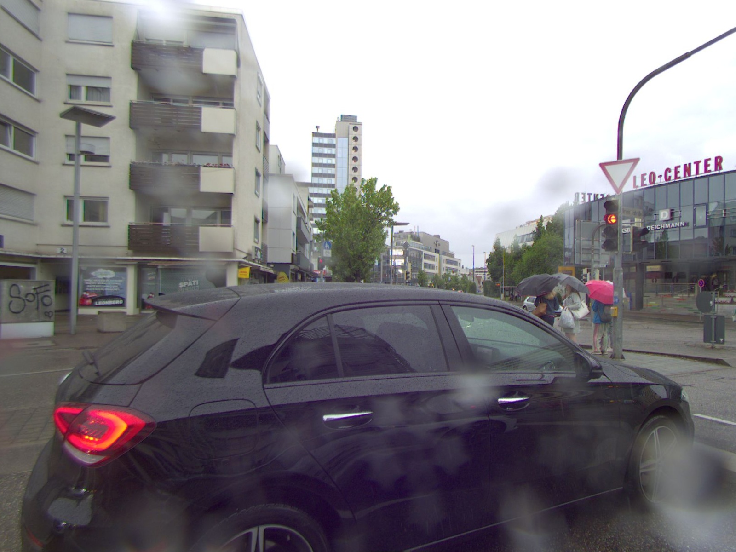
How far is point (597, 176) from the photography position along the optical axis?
9771 mm

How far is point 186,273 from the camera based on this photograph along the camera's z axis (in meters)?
22.5

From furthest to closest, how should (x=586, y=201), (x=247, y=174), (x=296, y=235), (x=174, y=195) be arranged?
(x=296, y=235), (x=247, y=174), (x=174, y=195), (x=586, y=201)

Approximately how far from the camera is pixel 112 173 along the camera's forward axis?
22301 millimetres

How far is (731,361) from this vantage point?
29.3ft

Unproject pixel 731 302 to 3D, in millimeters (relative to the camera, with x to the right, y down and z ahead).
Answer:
(30517, 2174, 36203)

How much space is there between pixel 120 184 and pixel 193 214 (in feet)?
21.7

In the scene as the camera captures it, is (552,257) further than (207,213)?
Yes

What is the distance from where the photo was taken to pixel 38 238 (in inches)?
866

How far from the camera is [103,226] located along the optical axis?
2219cm

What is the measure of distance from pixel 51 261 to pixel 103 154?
285 inches

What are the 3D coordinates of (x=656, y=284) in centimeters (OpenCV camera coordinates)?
(2995, 90, 4517)

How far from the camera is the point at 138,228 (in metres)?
22.5

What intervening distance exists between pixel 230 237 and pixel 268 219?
1035cm

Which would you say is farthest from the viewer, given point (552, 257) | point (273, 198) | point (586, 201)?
point (552, 257)

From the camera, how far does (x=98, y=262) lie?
72.6 ft

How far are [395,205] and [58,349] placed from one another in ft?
79.7

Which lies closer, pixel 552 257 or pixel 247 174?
pixel 247 174

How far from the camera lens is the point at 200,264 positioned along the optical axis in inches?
885

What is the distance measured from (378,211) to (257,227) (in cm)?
828

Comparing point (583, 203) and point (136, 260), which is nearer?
point (583, 203)

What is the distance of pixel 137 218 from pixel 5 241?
506 centimetres

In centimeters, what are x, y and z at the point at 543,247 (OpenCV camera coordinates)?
(2604, -414, 6586)
